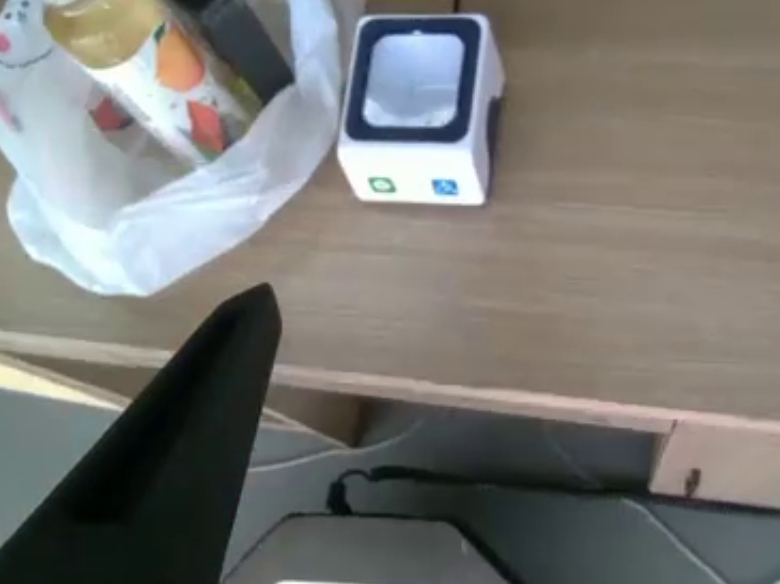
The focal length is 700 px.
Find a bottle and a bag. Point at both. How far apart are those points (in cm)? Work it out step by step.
Bottle: pixel (107, 20), depth ≈ 40.2 cm
Bag: pixel (122, 217), depth ≈ 42.5 cm
Difference across the image ≈ 11.1 cm
Depth difference = 42.5 - 40.2 = 2.3 cm
Total distance = √(difference across the image² + depth difference²) = √(11.1² + 2.3²) = 11.3 cm
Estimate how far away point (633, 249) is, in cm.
44.0
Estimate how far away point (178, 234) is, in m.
0.456
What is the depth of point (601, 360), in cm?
41.9
